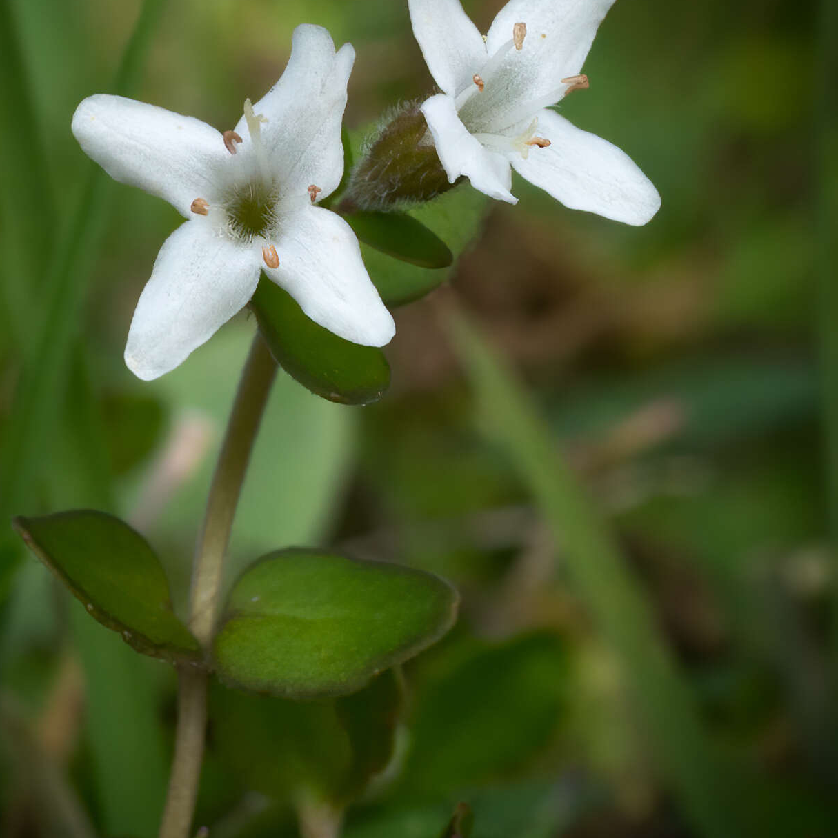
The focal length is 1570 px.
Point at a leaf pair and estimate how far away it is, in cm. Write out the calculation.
Pixel: (265, 610)
Edges: (31, 548), (433, 640)
Apparent size = √((433 - 31)² + (640 - 548)²) = 412 px
Actual size ≈ 1.2 cm
Depth = focal length · actual size / apparent size = 1570 · 1.2 / 412 = 4.6 cm
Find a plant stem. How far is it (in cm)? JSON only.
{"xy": [205, 616], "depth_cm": 5.0}
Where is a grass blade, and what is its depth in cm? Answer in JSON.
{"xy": [605, 590], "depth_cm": 6.7}
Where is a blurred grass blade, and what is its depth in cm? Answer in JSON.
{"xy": [77, 263], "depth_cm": 6.0}
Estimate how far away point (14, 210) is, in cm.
6.4
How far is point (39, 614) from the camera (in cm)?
7.3
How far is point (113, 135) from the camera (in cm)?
4.7
